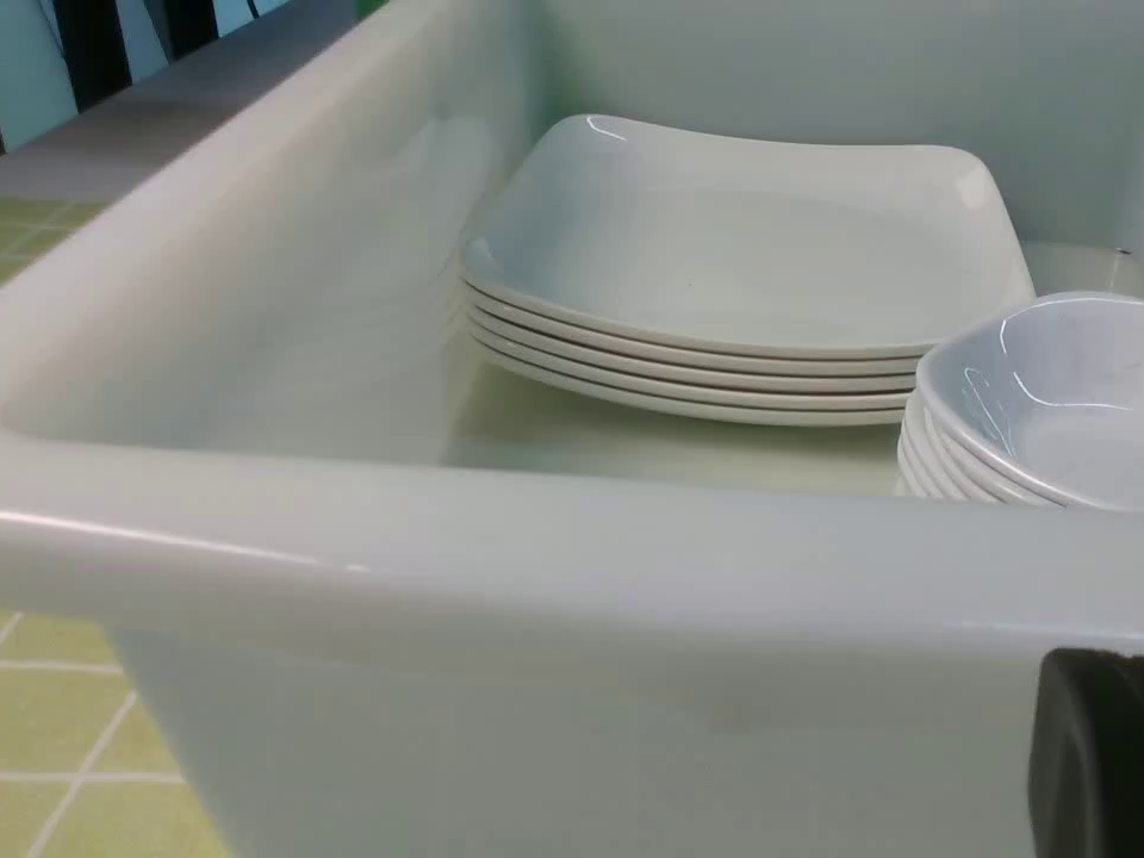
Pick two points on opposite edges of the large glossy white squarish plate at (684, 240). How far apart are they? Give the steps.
Physical size: about 23.5 cm
Edge pixels: (485, 218), (1025, 267)
Apparent size = sqrt((1025 - 485)^2 + (267 - 218)^2) = 542 px
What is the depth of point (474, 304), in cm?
40.6
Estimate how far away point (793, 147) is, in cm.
58.2
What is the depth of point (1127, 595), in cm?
13.6
